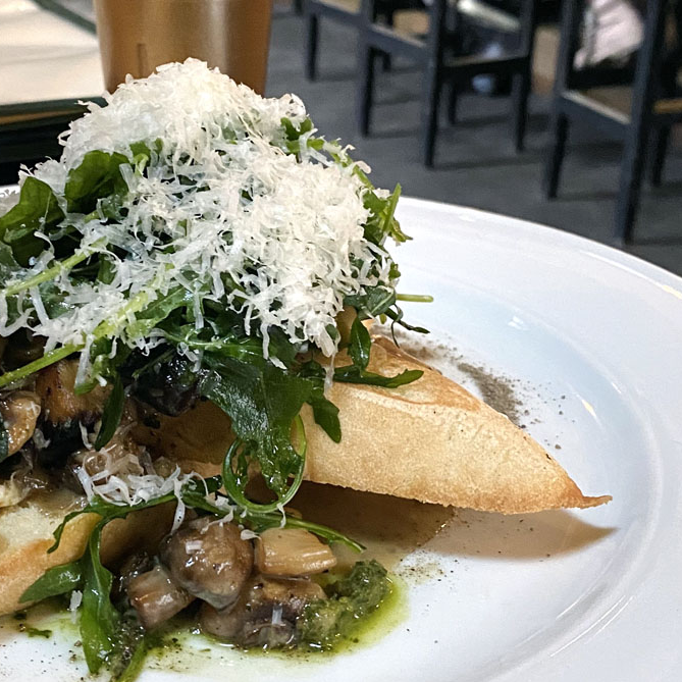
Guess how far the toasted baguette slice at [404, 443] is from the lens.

313 mm

